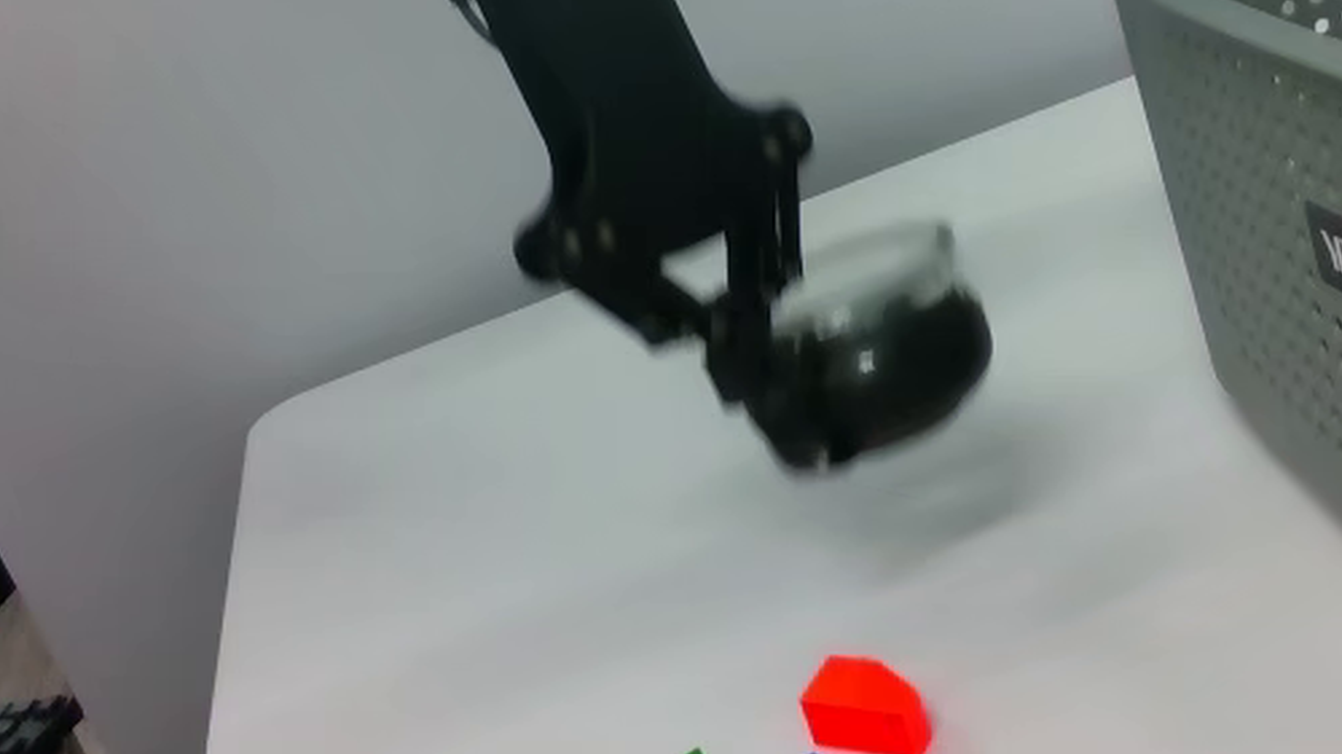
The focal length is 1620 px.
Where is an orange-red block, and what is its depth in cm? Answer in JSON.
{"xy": [862, 707], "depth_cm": 43.3}
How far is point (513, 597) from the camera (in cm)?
56.8
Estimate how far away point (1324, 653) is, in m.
0.416
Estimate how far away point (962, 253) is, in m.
0.710
